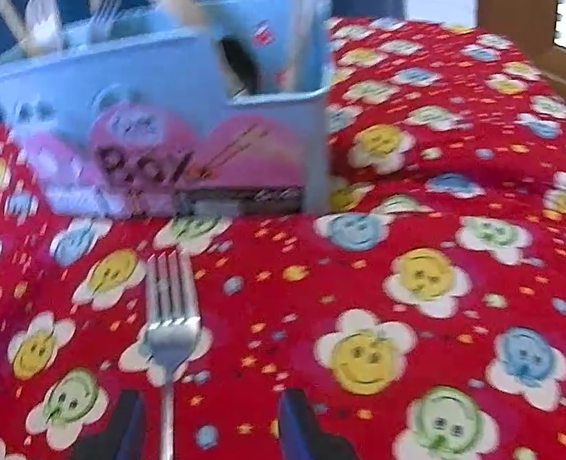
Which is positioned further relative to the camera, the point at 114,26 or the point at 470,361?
the point at 114,26

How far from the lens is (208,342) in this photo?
7.06 inches

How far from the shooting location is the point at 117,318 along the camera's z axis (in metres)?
0.193

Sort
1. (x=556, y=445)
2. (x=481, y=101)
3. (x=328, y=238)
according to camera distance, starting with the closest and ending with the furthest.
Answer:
(x=556, y=445)
(x=328, y=238)
(x=481, y=101)

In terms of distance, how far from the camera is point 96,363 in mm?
175

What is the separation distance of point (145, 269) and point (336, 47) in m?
0.299

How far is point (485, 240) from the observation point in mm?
200

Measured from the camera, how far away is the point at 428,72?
344 mm

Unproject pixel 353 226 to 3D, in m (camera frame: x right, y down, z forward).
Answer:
(0.037, -0.002, 0.219)

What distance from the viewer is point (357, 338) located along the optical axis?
6.77 inches

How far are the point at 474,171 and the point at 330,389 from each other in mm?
176

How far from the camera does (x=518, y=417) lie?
137mm

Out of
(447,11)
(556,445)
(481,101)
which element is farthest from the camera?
(447,11)

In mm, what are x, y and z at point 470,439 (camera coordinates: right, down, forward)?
(73, 73, 134)

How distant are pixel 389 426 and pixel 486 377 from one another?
1.83 inches

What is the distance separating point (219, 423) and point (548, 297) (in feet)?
0.533

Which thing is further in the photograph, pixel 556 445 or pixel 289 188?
pixel 289 188

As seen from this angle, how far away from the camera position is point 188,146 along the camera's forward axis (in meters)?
0.209

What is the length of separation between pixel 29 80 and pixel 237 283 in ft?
0.508

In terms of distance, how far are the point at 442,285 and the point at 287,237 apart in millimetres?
82

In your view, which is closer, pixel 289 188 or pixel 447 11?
pixel 289 188

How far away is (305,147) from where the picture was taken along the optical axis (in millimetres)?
210

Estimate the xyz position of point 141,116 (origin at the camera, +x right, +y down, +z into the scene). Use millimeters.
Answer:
(-67, -58, 197)
